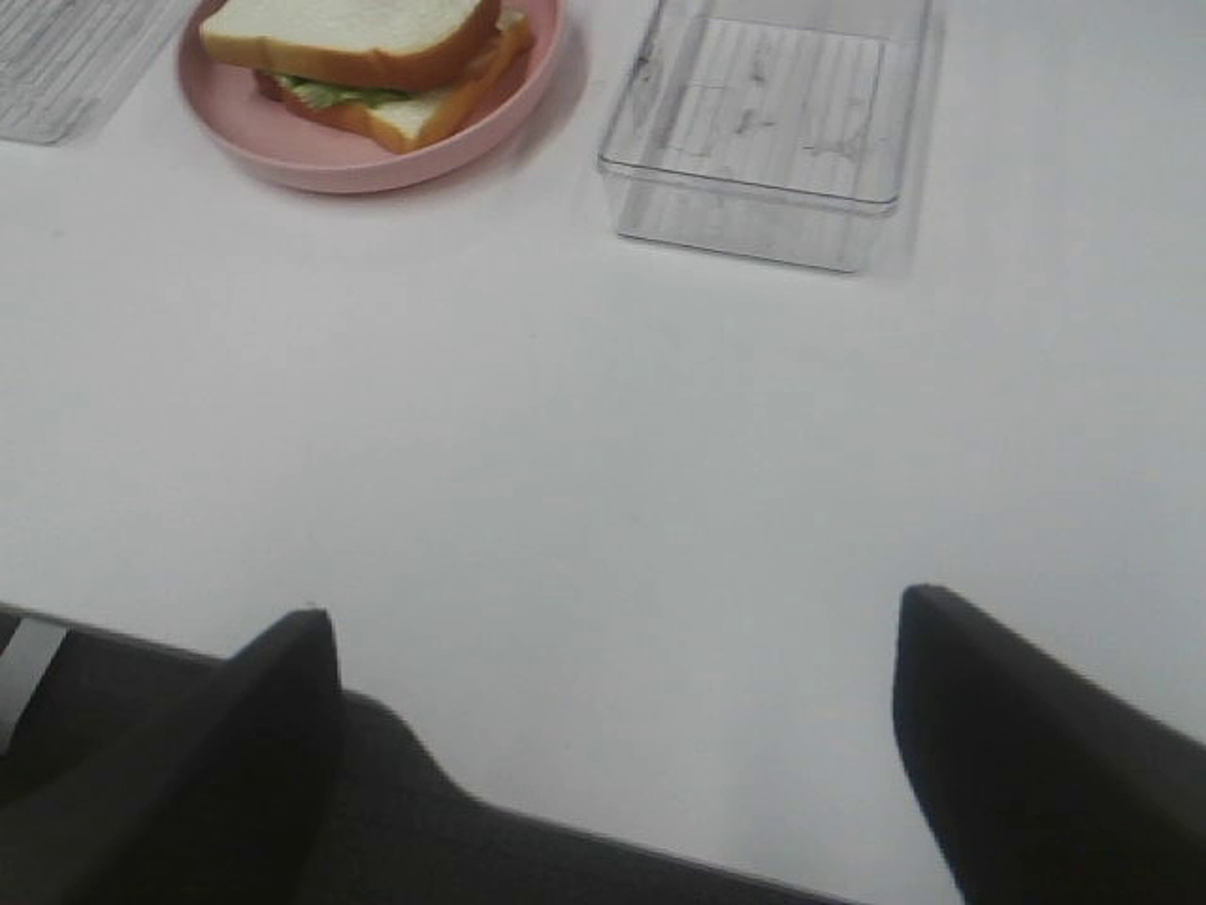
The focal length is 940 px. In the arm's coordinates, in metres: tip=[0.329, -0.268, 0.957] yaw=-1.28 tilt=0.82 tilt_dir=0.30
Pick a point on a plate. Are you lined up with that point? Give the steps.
Plate: at (294, 151)
Where the gripper would land if lowered straight down: (596, 801)
Error right in the image ≈ -0.152 m
Error up in the image ≈ 0.314 m
Image right, in the arm's axes = (cos(yaw), sin(yaw)) = (cos(-1.28), sin(-1.28)) = (0.287, -0.958)
Image up, in the arm's axes = (-sin(yaw), cos(yaw)) = (0.958, 0.287)
Move = error right · image right + error up · image up = -0.152 · (0.287, -0.958) + 0.314 · (0.958, 0.287) = (0.257, 0.236) m
Goal = tip + move = (0.329, -0.268) + (0.257, 0.236) = (0.586, -0.032) m
Length of the move = √(0.257² + 0.236²) = 0.349 m
Lined up (within 0.02 m)? 0.349 ≥ 0.02, so no
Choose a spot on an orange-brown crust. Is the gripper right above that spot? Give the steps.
Orange-brown crust: at (434, 66)
Where the gripper would land if lowered straight down: (596, 801)
Error right in the image ≈ -0.078 m
Error up in the image ≈ 0.337 m
Image right, in the arm's axes = (cos(yaw), sin(yaw)) = (cos(-1.28), sin(-1.28)) = (0.287, -0.958)
Image up, in the arm's axes = (-sin(yaw), cos(yaw)) = (0.958, 0.287)
Move = error right · image right + error up · image up = -0.078 · (0.287, -0.958) + 0.337 · (0.958, 0.287) = (0.300, 0.171) m
Goal = tip + move = (0.329, -0.268) + (0.300, 0.171) = (0.629, -0.097) m
Length of the move = √(0.300² + 0.171²) = 0.345 m
Lined up (within 0.02 m)? 0.345 ≥ 0.02, so no
